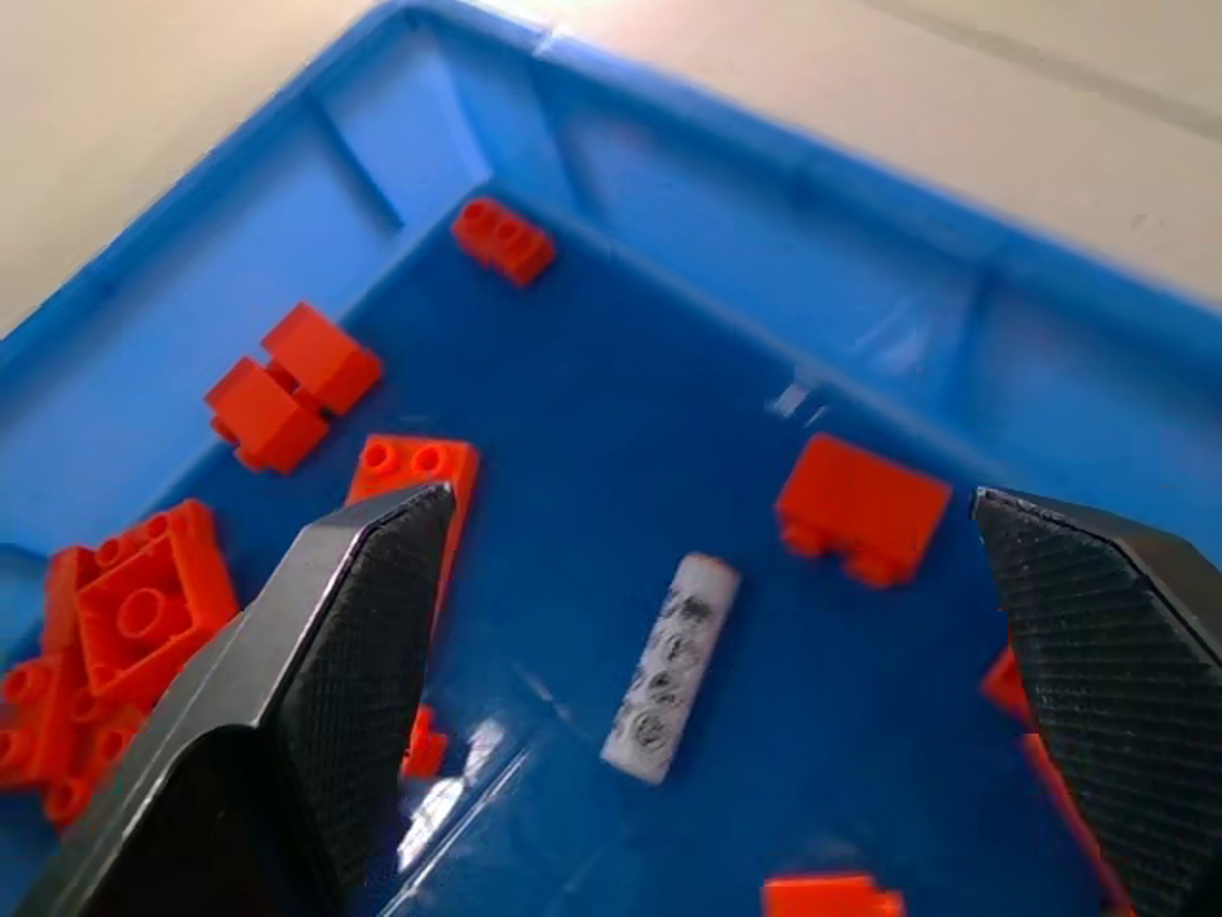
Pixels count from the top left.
longest dimension the silver-white battery
Use meters.
0.048 m

From this photo, how wide is the silver-white battery, in meters?
0.013 m

Please report the distance between the lens and the silver-white battery. Use meters.
0.153 m

